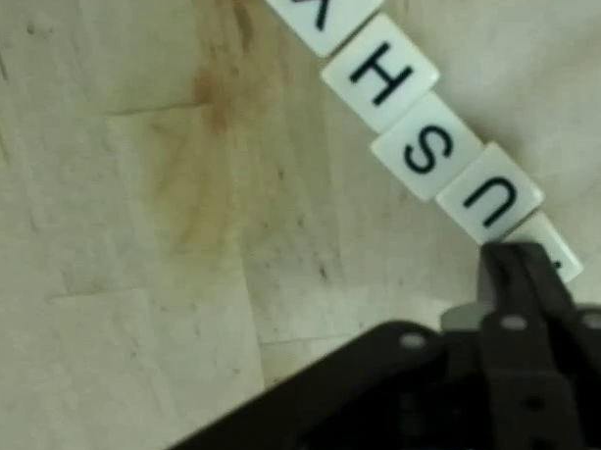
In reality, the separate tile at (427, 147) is 19 mm wide.
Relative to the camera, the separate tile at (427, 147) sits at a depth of 158 mm.
